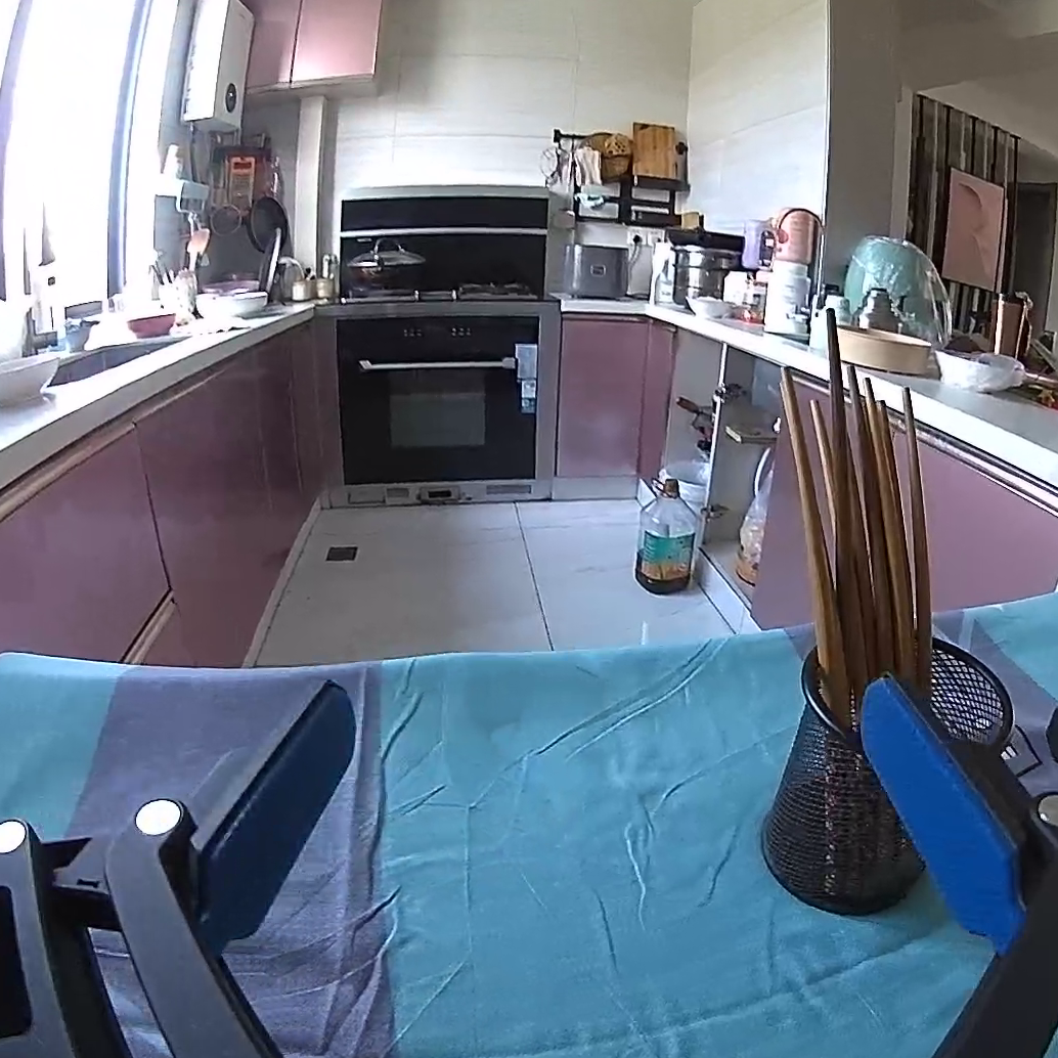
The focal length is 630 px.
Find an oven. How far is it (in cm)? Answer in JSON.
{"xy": [444, 389], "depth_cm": 221.7}
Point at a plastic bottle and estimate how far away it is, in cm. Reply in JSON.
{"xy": [665, 546], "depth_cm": 182.6}
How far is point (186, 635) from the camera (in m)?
0.943
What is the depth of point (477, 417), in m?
2.291
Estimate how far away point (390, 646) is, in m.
1.526
